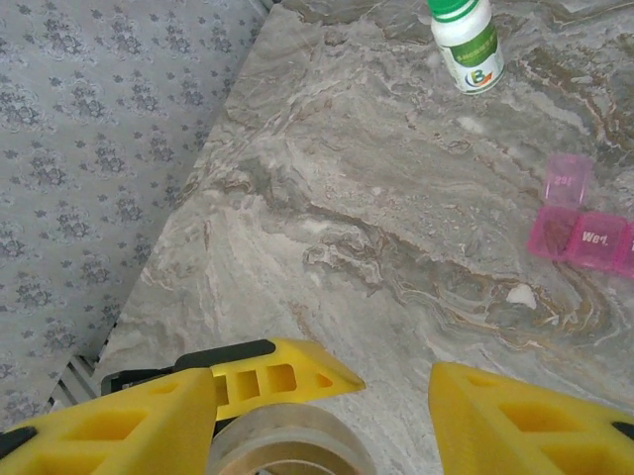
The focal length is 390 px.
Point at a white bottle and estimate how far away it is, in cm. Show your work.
Location: (463, 29)
Edge pixels: (441, 49), (496, 36)
Size in pixels = sqrt((496 - 441)^2 + (49 - 36)^2) = 57 px
Actual size: about 4.8 cm
Distance = focal length * actual size / size in pixels = 390 * 4.8 / 57 = 32.8 cm
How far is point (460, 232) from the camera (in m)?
0.350
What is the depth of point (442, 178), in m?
0.380
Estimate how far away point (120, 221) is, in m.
0.641
